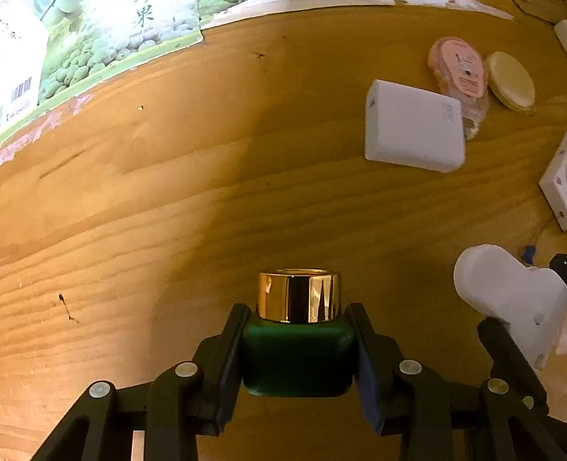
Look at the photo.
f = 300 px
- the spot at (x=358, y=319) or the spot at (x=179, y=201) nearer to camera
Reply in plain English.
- Going with the spot at (x=358, y=319).
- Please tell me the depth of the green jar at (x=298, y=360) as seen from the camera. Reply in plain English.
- Estimated at 3.5 inches.
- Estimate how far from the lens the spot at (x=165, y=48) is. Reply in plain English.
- That's 6.8 inches.
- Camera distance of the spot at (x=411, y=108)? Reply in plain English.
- Close to 5.7 inches.
